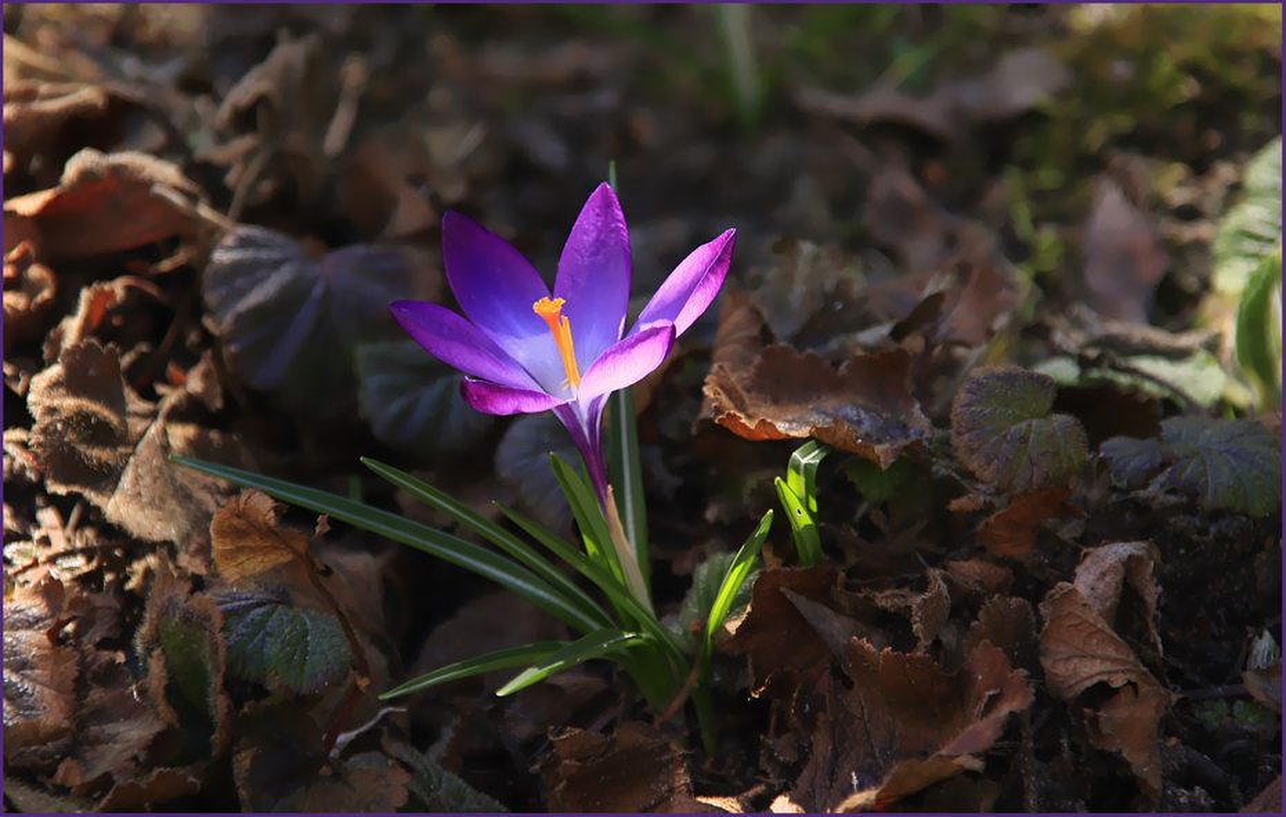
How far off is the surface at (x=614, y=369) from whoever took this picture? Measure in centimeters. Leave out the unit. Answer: 16.3
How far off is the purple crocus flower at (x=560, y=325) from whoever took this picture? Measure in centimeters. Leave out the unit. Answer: 17.4
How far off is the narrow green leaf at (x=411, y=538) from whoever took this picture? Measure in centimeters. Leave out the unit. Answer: 19.2
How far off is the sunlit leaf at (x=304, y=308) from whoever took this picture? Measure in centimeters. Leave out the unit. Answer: 24.3
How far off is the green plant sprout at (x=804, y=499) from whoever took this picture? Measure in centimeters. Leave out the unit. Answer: 18.8
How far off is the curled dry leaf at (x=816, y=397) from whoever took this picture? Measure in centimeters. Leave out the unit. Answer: 20.3
